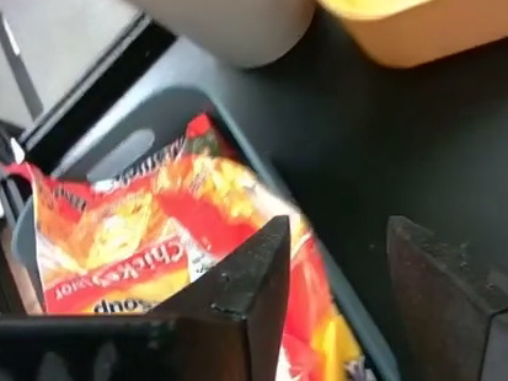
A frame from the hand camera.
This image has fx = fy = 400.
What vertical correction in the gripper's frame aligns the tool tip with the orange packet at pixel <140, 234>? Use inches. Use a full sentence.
The gripper's vertical error to the orange packet at pixel <140, 234>, expressed in its own frame, is 1.4 inches down.
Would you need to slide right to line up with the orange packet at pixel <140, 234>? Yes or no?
no
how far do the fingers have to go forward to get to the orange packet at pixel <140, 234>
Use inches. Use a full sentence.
Moving straight along its axis, the tool tip reaches the level of the orange packet at pixel <140, 234> after 2.4 inches.
